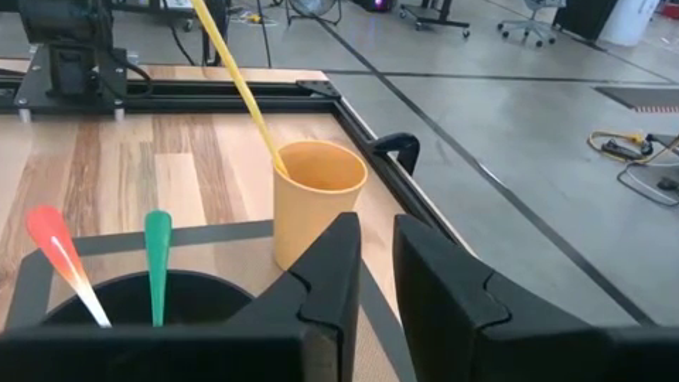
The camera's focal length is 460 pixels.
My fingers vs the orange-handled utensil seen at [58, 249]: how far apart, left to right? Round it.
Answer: Left by 17 cm
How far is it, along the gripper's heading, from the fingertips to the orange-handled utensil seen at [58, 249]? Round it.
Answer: ~14 cm
